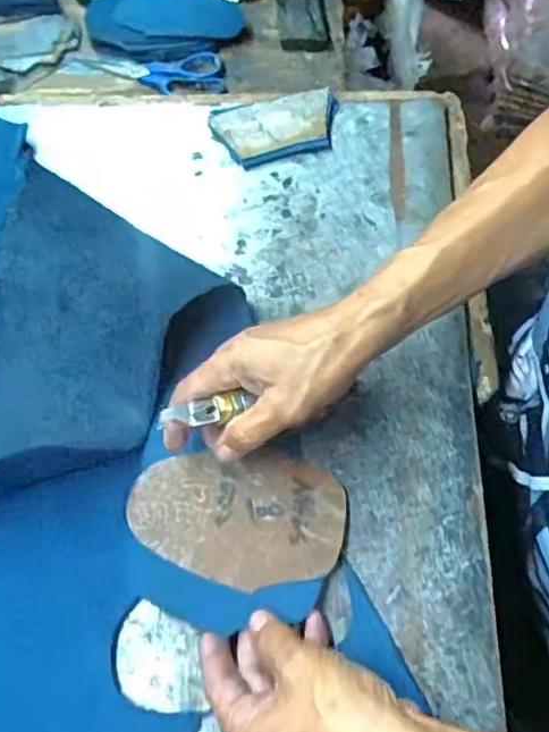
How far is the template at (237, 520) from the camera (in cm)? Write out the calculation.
Edges: (126, 522), (348, 518)
Real size ≈ 14.5 cm
Size in the image = √((348 - 126)² + (522 - 518)²) = 222 px
Focal length ≈ 650 px
Distance = focal length × real size / size in the image = 650 × 14.5 / 222 = 42.5 cm
